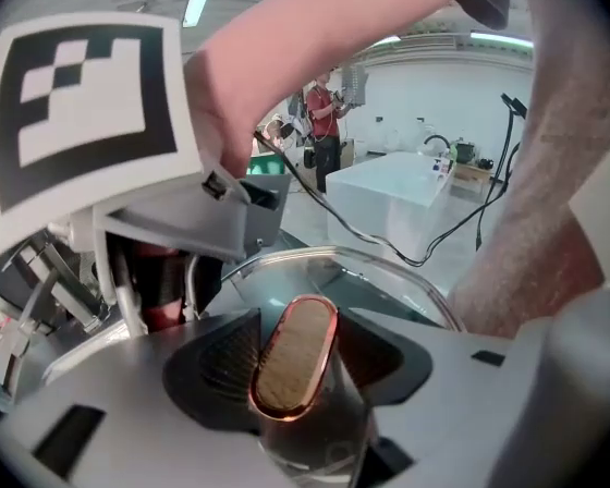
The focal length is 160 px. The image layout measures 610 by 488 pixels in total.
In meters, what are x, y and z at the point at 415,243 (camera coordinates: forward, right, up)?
(0.832, 0.625, -0.006)

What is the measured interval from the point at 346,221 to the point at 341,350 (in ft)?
3.806

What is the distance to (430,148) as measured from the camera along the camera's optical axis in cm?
257.2

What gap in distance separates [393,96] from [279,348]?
177.29 inches

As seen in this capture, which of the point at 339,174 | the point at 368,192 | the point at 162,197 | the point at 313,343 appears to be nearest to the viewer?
the point at 162,197

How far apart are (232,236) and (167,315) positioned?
0.057 meters

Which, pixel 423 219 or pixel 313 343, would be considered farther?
pixel 423 219

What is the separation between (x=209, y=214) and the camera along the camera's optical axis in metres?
0.064

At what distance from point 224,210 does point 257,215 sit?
4.8cm

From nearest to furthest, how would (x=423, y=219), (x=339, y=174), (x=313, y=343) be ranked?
(x=313, y=343)
(x=423, y=219)
(x=339, y=174)

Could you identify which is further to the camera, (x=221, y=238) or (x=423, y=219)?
(x=423, y=219)

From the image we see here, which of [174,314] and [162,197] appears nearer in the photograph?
[162,197]

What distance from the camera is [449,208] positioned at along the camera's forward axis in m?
1.600

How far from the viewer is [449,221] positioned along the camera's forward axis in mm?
1442

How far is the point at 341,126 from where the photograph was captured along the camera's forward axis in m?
3.612

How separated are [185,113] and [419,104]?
14.088ft

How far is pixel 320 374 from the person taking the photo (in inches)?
2.29

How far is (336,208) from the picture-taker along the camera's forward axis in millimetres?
1198

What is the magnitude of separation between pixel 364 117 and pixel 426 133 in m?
1.497

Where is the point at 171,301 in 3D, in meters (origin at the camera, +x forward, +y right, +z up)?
(0.070, -0.070, -0.032)

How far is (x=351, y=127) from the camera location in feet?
11.401

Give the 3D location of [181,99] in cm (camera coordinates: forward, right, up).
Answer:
(4.1, -4.9, 5.7)

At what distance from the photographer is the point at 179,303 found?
74mm
